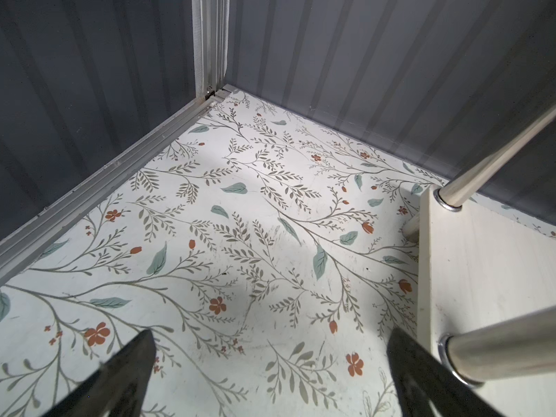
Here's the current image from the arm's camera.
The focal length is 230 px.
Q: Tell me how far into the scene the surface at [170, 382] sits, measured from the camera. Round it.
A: 17 centimeters
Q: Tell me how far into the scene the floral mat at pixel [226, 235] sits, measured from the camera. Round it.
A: 25 centimeters
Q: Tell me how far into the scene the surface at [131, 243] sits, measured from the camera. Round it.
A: 22 centimeters
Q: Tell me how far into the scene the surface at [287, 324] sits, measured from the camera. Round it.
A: 21 centimeters
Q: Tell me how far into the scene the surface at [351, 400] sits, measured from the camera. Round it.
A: 19 centimeters
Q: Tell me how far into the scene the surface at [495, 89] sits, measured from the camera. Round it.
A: 35 centimeters
